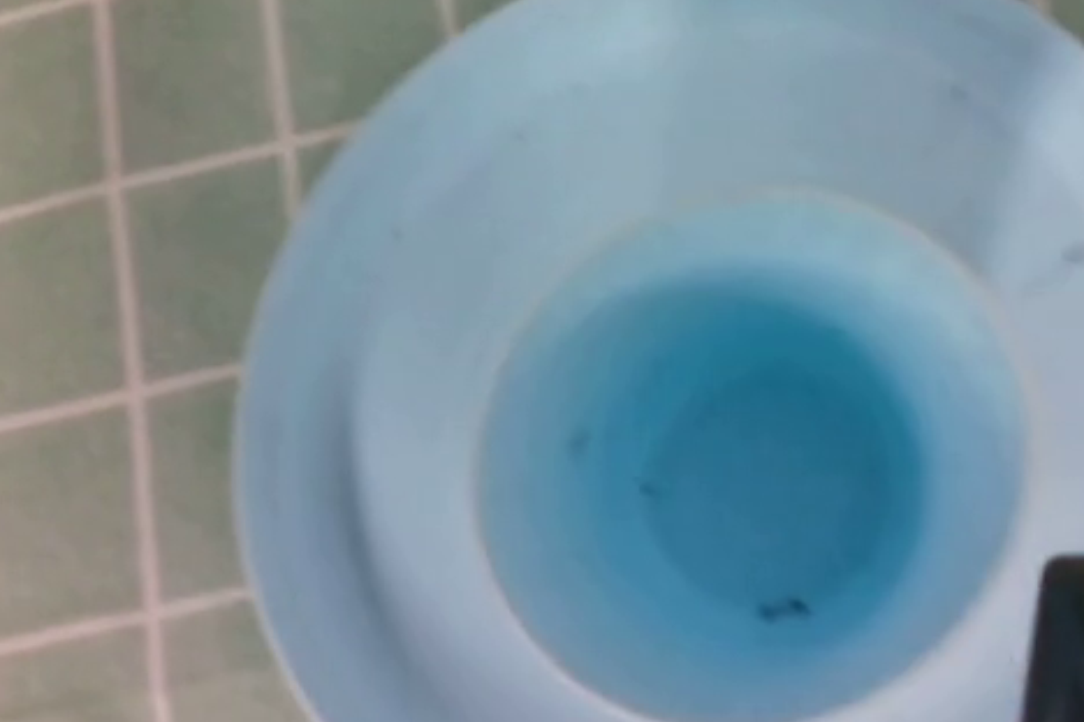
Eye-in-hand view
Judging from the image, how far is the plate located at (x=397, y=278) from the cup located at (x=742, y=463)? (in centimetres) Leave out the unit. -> 8.4
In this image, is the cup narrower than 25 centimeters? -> yes
